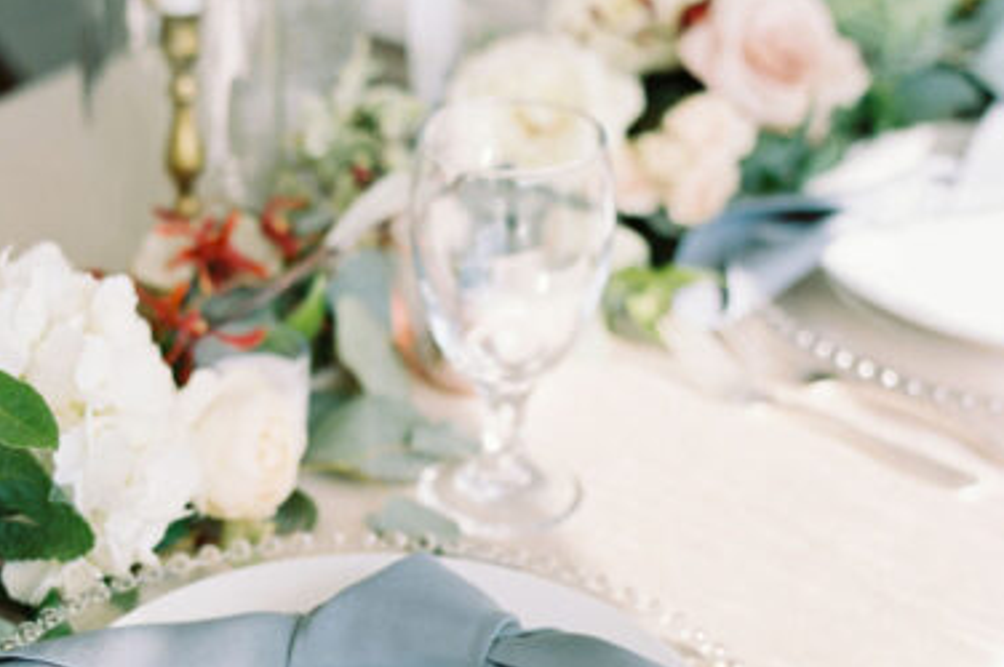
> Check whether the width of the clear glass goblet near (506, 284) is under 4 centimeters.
Nope
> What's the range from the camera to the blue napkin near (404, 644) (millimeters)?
1347 millimeters
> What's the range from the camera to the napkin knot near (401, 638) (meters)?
1.348 meters
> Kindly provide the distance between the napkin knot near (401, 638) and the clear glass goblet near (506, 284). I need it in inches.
7.8 inches
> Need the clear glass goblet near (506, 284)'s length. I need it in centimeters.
18.6 centimeters
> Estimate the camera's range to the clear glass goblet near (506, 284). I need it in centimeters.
147.0 centimeters
